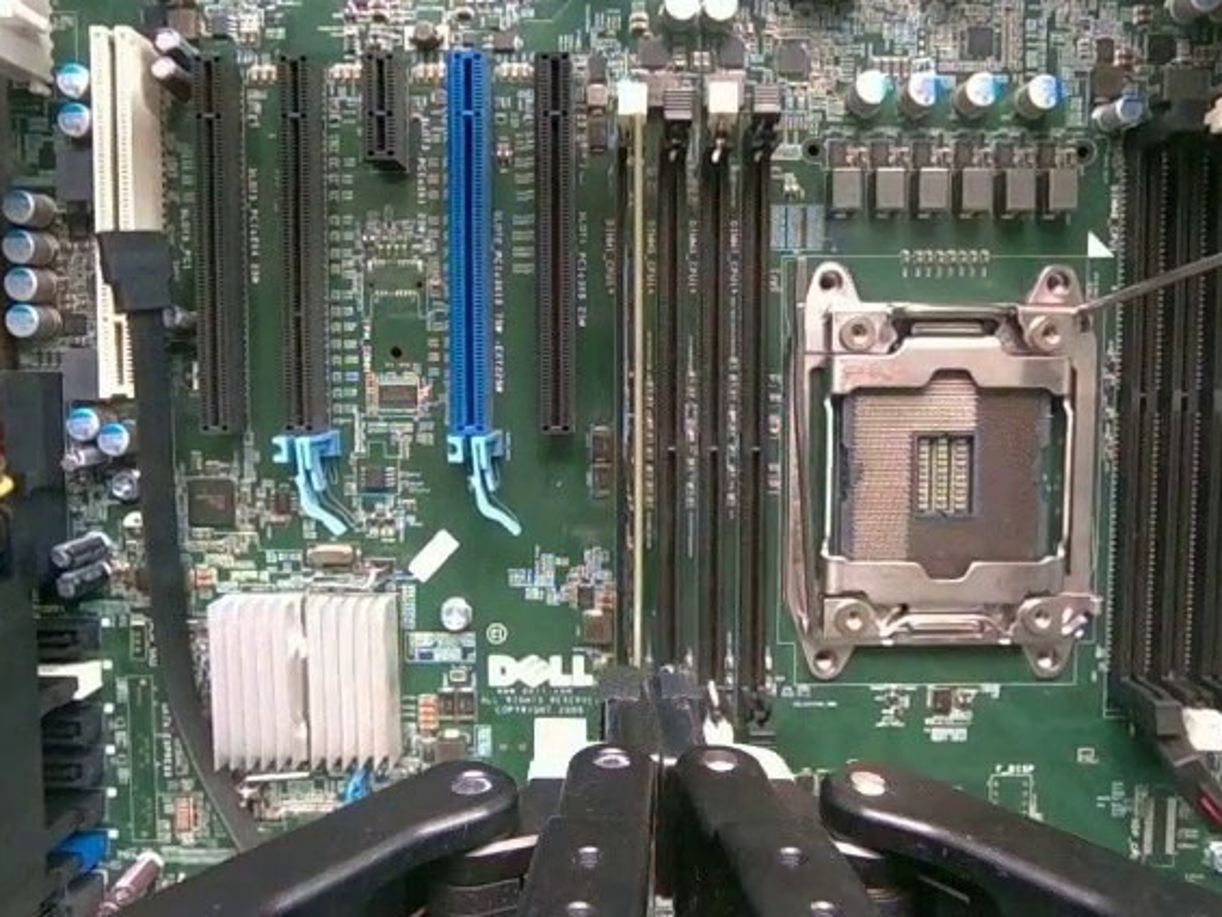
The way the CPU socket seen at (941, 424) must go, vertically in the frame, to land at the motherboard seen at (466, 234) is up.
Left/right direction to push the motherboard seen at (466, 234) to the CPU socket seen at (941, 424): right.
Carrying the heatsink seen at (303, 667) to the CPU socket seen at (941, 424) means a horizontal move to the right in the frame.
